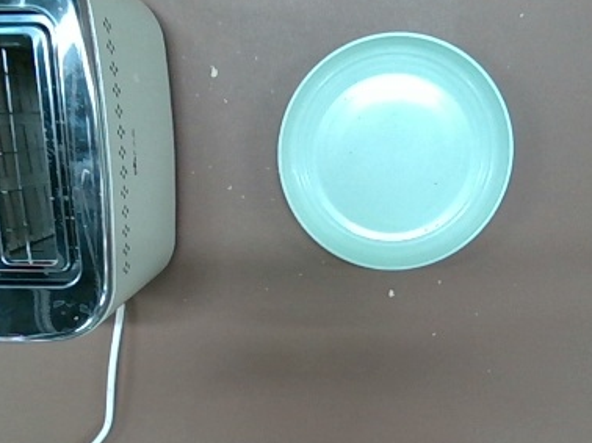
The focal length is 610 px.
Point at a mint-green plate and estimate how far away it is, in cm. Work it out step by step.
Location: (395, 136)
Edge pixels: (396, 33), (396, 268)
Size in the image = 268 - 33 = 235 px
Actual size: about 19.6 cm
Distance from the camera = focal length * actual size / size in the image = 610 * 19.6 / 235 = 50.9 cm
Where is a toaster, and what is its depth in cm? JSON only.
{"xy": [50, 52], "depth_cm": 35.1}
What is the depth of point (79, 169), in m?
0.368
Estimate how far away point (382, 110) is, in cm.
51.9
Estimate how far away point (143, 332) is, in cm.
58.9
